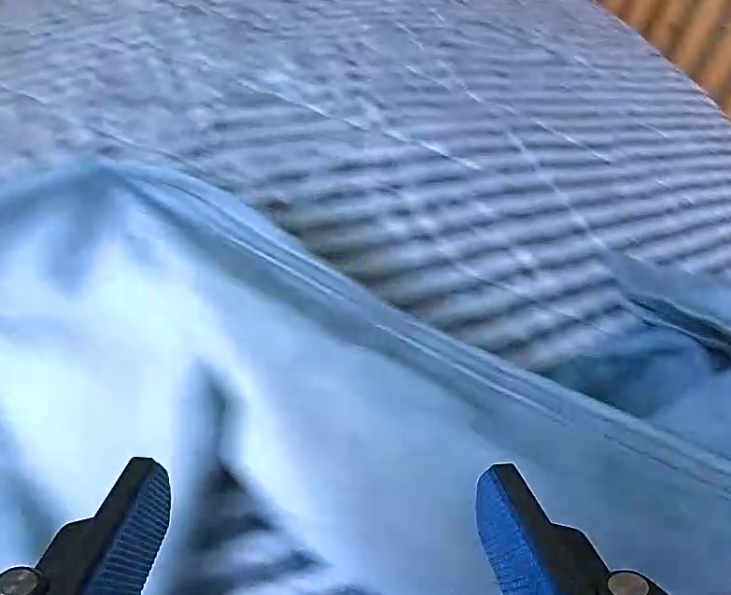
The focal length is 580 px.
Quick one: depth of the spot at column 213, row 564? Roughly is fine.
about 21 cm
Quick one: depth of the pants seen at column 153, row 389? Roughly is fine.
about 24 cm
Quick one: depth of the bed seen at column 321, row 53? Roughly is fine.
about 47 cm
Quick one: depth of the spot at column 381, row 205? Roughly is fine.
about 36 cm
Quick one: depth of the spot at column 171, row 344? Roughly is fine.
about 25 cm
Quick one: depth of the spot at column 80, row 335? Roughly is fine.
about 25 cm
